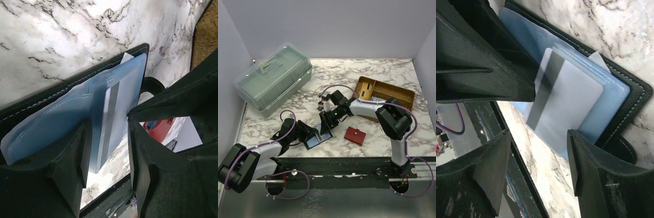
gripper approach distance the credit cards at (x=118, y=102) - 0.8 inches
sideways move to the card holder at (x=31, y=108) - Left 1.5 inches
